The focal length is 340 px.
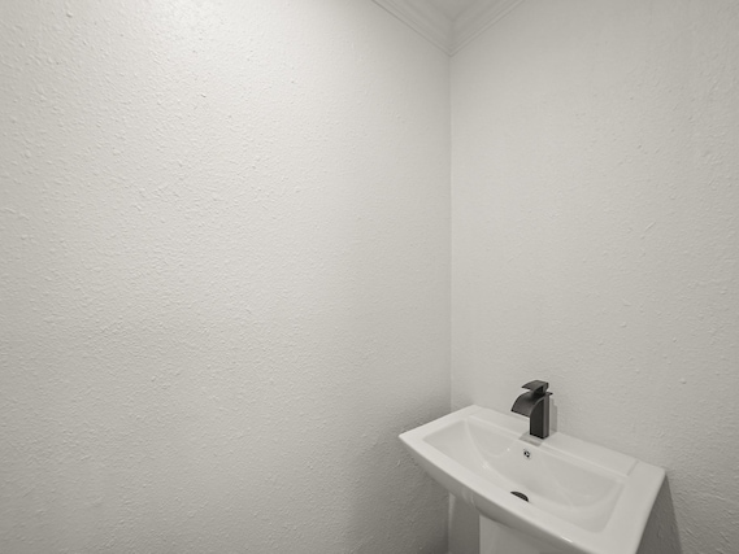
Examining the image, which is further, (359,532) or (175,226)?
(359,532)

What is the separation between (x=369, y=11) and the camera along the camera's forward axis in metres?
1.10

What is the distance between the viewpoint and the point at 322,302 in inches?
39.2

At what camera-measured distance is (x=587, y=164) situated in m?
0.94

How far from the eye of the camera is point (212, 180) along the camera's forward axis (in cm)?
81

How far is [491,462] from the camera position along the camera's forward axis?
1022 mm

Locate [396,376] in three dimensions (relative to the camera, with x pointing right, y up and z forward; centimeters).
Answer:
(10, -35, 116)

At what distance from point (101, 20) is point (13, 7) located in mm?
128

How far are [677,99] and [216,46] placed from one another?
43.9 inches

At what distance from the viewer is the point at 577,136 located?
964 millimetres

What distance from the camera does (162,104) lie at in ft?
2.47

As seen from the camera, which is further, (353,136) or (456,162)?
(456,162)

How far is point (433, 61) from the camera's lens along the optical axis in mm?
1284

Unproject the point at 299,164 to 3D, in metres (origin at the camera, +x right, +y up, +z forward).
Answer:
(-0.20, 0.32, 0.95)

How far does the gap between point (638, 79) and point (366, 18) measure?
0.81 meters

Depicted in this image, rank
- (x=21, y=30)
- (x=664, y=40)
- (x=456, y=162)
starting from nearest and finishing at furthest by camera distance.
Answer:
(x=21, y=30)
(x=664, y=40)
(x=456, y=162)

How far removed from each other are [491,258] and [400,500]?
90cm

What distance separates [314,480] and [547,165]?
3.86 feet

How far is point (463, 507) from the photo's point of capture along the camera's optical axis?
4.11 feet

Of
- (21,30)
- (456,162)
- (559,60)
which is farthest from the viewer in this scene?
(456,162)

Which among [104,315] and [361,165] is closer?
[104,315]

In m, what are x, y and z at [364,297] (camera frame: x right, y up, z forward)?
(-0.02, -0.07, 1.08)

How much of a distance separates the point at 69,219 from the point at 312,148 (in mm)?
583
